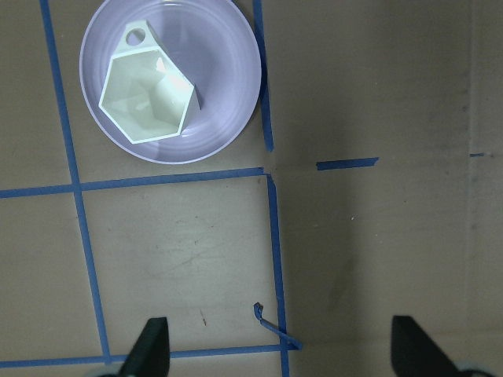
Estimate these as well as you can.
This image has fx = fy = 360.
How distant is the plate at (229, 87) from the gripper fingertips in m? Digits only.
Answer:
0.318
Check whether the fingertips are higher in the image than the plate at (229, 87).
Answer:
no
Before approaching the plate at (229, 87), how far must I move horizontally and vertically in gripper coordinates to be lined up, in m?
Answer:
left 0.043 / up 0.146
